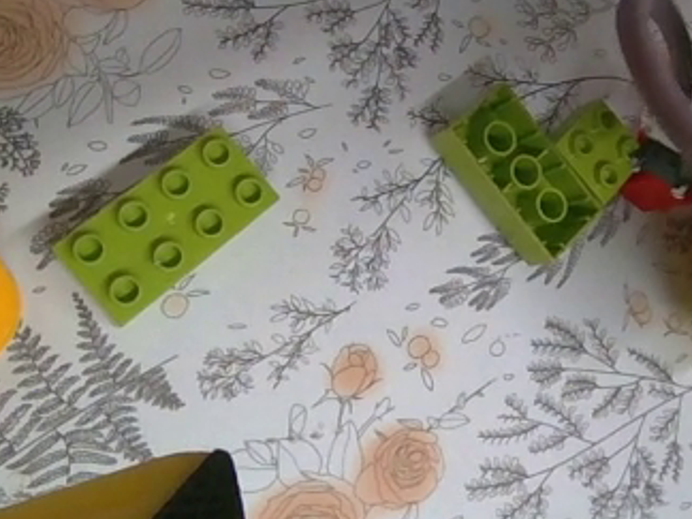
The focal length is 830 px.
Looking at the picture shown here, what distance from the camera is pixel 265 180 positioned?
0.279 metres

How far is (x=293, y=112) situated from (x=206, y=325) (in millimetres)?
81

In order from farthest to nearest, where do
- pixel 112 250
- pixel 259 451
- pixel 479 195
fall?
pixel 479 195, pixel 259 451, pixel 112 250

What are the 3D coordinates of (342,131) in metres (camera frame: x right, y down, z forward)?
(-0.001, -0.048, 0.309)

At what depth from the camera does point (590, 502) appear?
325 mm

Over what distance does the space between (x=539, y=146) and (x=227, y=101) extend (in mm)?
117

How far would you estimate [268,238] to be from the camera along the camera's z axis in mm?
298

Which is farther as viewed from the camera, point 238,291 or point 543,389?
point 543,389

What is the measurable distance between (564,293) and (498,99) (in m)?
0.084

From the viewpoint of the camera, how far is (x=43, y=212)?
27.8 cm

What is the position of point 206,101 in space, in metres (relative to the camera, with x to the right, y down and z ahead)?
(-0.048, -0.055, 0.296)

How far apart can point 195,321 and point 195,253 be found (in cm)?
2.9

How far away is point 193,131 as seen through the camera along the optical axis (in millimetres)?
294

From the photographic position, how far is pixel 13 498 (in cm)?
26.9

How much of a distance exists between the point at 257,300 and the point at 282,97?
0.240 feet

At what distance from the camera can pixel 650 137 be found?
325 mm

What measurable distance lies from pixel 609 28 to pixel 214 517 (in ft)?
1.035

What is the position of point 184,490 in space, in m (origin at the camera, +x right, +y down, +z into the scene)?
(-0.015, 0.022, 0.084)

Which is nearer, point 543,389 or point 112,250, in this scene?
point 112,250

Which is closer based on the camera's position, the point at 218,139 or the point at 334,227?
the point at 218,139

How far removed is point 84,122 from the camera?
0.283 m

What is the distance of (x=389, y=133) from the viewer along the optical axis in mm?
314

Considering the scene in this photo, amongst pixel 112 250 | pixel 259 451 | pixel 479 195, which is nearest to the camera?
pixel 112 250
